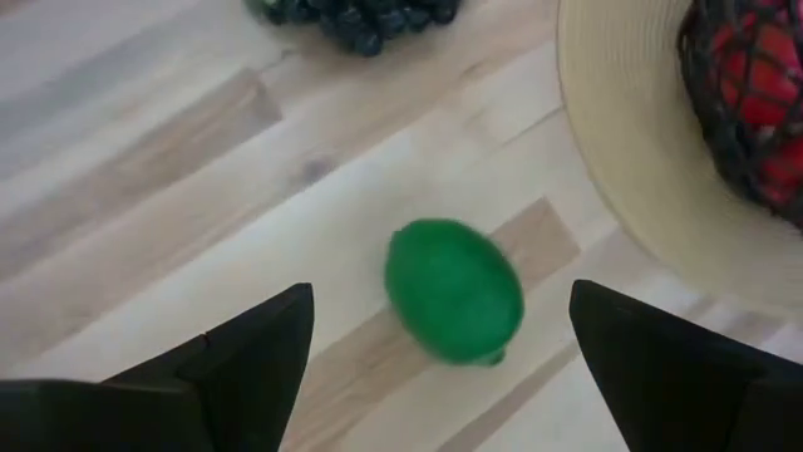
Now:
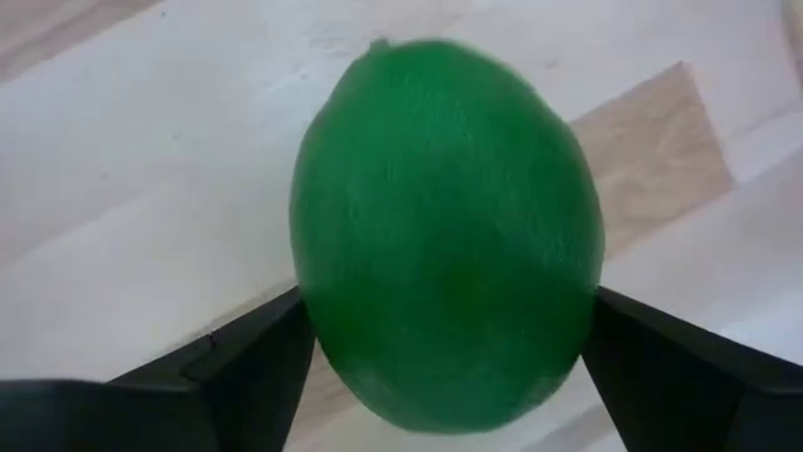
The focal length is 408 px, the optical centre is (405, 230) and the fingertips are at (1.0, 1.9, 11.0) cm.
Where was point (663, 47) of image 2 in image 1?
[531, 188]
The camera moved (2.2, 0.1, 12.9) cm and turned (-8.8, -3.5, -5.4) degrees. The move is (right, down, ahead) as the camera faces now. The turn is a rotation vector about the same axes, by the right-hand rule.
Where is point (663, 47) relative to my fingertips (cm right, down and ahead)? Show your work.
In image 1: (531, 188)
Lens distortion: small
Corrected for the turn = (531, 188) rotated by (8.8, 3.5, 5.4) degrees = (569, 136)
Parallax in x = 569 − 663 = -94 px
Pixels from centre = 569 − 405 = 164 px
Depth = (focal length × move right − pixels from centre × move ahead) / parallax = (408 × 2.2 − 164 × 12.9) / (-94) = (897.6 − 2115.6) / (-94) = -1218 / (-94) = 13.0 cm
Right of the camera = (x − centre x) × depth / focal length = (663 − 405) × 13.0 / 408 = 8.2 cm
Down from the camera = (y − centre y) × depth / focal length = (47 − 230) × 13.0 / 408 = -5.8 cm
Offset = (right, down, depth) − fingertips = (8.2, -5.8, 13.0) − (1.0, 1.9, 11.0) = (7.2, -7.7, 2.0) cm
Between the fingers? no
